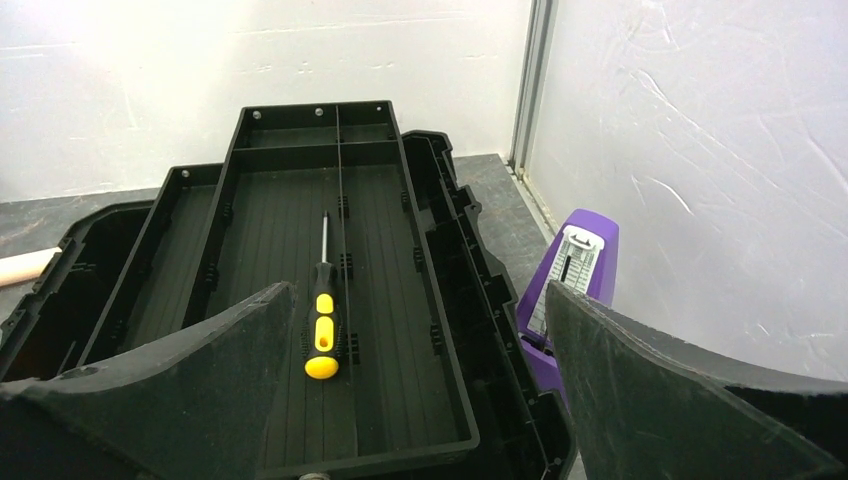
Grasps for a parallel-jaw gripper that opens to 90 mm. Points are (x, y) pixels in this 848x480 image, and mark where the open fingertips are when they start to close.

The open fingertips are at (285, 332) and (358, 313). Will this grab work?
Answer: Yes

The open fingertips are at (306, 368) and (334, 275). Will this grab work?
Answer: No

